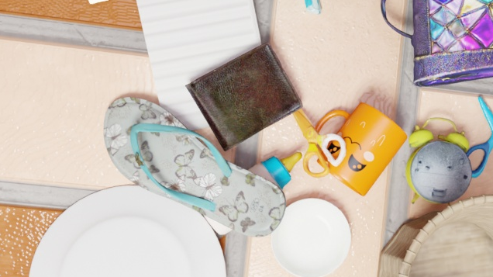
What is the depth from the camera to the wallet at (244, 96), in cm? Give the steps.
Edges: (205, 118), (285, 72)
Actual size parallel to the image plane ≈ 11.9 cm
Size in pixels = √((285 - 205)² + (118 - 72)²) = 92 px
Focal length ≈ 710 px
Distance from the camera = focal length × actual size / size in pixels = 710 × 11.9 / 92 = 91.8 cm
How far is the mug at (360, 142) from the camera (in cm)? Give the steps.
Edges: (321, 118), (386, 167)
Actual size parallel to the image plane ≈ 10.6 cm
Size in pixels = √((386 - 321)² + (167 - 118)²) = 81 px
Distance from the camera = focal length × actual size / size in pixels = 710 × 10.6 / 81 = 92.9 cm
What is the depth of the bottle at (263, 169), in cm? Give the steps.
Edges: (209, 225), (299, 151)
Actual size parallel to the image plane ≈ 14.8 cm
Size in pixels = √((299 - 209)² + (225 - 151)²) = 117 px
Distance from the camera = focal length × actual size / size in pixels = 710 × 14.8 / 117 = 89.8 cm
